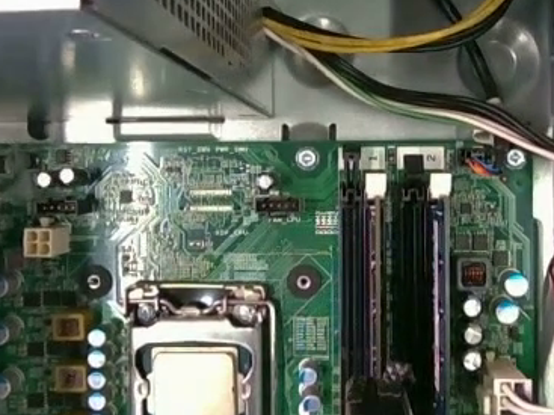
i need the depth for pixel x=364, y=231
Report lengths in centimeters.
Answer:
20.4cm
how far between pixel x=444, y=68 and pixel x=364, y=231
Report lengths in centimeters.
Answer:
6.6cm
Can you tell how far pixel x=444, y=68 is from the camera? Report lengths in centimeters.
Answer:
20.9cm
Tell me how far into the scene pixel x=190, y=399 sits, measured from the camera. Report lengths in centimeters.
Answer:
21.3cm
whats closer to the camera pixel x=533, y=364 or pixel x=79, y=46
Answer:
pixel x=79, y=46
Quick sanity check: pixel x=427, y=400 more than 50cm out from the camera? Answer yes or no.
Answer:
no
how far apart pixel x=190, y=399 and pixel x=456, y=221
Report lengths in centimeters.
Answer:
11.0cm
